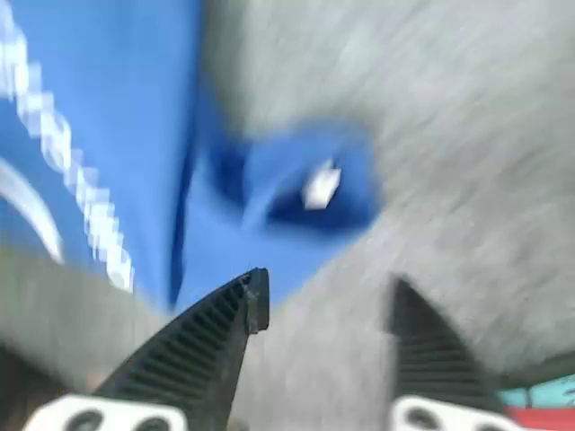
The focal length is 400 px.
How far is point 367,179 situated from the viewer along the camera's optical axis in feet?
0.64

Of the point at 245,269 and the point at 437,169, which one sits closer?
the point at 437,169

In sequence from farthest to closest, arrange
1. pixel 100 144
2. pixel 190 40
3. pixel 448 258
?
pixel 448 258 > pixel 100 144 > pixel 190 40

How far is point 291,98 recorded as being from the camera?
0.579ft

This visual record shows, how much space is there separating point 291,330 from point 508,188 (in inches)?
5.46

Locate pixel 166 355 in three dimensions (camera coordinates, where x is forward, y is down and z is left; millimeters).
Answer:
(91, 31, 29)

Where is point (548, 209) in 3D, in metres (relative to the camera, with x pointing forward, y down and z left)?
(0.199, -0.003, -0.123)

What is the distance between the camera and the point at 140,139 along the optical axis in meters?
0.19

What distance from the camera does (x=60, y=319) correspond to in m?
0.24

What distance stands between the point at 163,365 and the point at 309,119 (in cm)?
12.4

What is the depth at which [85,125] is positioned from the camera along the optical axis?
185 mm

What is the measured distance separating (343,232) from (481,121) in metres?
0.08

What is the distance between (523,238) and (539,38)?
96 millimetres

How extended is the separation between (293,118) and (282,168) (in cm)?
2.4

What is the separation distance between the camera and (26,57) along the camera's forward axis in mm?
171

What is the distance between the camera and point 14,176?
0.648 feet

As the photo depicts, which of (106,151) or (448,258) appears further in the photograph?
(448,258)

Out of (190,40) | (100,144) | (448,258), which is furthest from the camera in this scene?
(448,258)

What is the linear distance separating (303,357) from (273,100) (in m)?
0.15

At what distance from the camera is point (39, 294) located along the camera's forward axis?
22.9 cm

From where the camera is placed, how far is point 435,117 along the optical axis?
179 mm

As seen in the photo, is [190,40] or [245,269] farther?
[245,269]

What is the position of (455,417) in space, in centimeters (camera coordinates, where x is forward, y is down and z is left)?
(7.2, 3.6, -2.8)
